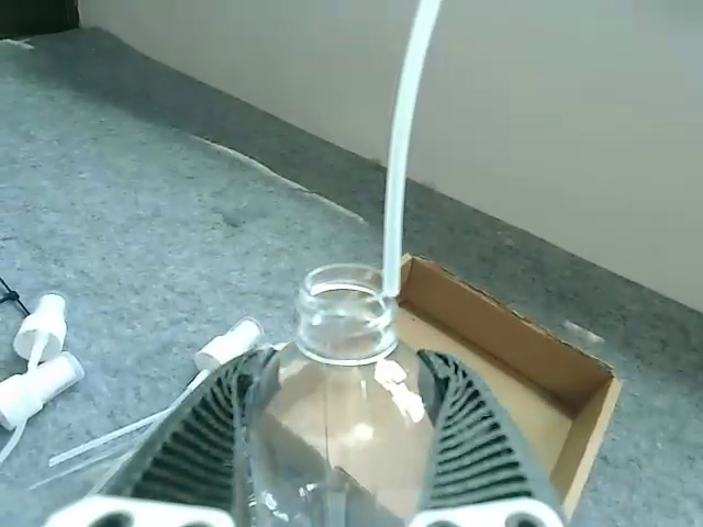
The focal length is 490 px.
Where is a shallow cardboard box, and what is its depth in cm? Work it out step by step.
Position in the image: (560, 394)
Edge pixels: (416, 257), (598, 450)
Apparent size = sqrt((598 - 416)^2 + (450 - 257)^2) = 265 px
Real size: about 16.0 cm
Depth = focal length * real size / apparent size = 490 * 16.0 / 265 = 29.6 cm
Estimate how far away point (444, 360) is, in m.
0.115
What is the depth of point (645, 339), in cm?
38.6
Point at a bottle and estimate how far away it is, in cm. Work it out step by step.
Position in the image: (343, 400)
Edge pixels: (253, 395), (434, 395)
Apparent size = 434 - 253 = 181 px
Real size: about 3.9 cm
Depth = focal length * real size / apparent size = 490 * 3.9 / 181 = 10.6 cm
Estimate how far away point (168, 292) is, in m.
0.337
